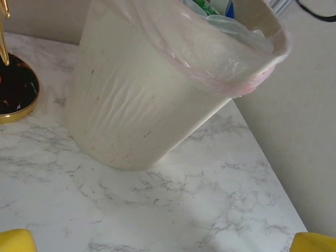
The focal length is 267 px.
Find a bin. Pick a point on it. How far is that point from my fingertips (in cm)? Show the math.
Where the fingertips would meet: at (162, 244), depth ≈ 9.5 cm
Bin: at (140, 101), depth ≈ 33.1 cm
Forward = object depth - fingertip depth = 33.1 - 9.5 = 23.6 cm
Right of the fingertips ≈ -2.5 cm
Down from the fingertips ≈ -10.4 cm
Total distance = √(forward² + right² + down²) = √(23.6² + (-2.5)² + (-10.4)²) = 25.9 cm
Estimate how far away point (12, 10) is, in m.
0.498
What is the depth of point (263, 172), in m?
0.713
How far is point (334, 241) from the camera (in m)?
0.085
